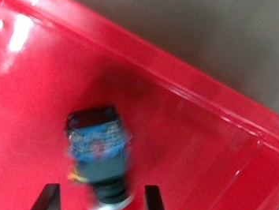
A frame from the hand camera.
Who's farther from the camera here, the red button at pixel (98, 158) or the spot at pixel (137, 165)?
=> the spot at pixel (137, 165)
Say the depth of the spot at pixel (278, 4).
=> 19.8 centimeters
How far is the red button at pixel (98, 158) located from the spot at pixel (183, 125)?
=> 6.7 centimeters
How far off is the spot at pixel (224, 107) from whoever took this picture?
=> 18.9 centimeters
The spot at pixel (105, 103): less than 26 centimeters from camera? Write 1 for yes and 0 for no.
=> 1
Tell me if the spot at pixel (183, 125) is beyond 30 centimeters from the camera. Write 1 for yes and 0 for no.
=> 0
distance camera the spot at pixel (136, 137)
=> 22.2 centimeters
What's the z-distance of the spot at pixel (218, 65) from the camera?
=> 20.9 centimeters
